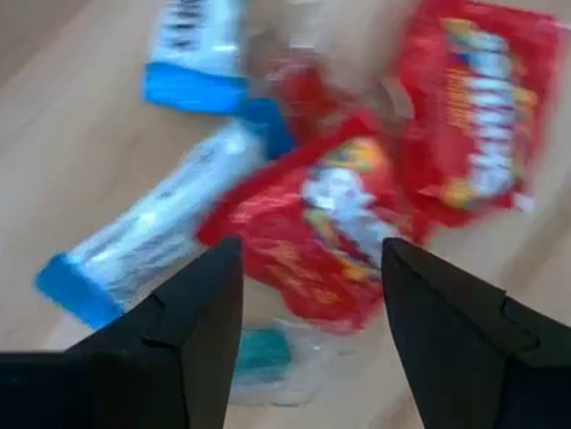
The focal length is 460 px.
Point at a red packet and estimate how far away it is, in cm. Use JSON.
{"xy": [314, 212], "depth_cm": 13.9}
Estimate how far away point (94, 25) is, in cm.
14.3
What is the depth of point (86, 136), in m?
0.150
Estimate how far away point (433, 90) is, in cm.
15.1
